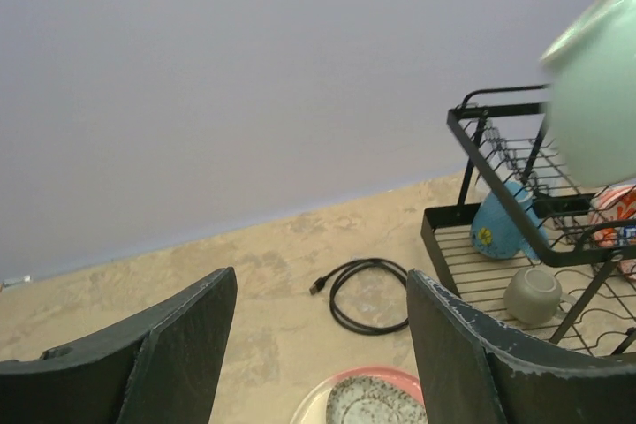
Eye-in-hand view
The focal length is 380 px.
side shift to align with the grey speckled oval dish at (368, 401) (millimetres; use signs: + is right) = 42
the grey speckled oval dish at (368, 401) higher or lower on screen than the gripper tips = lower
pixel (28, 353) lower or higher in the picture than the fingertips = lower
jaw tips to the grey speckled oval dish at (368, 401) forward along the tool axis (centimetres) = 5.2
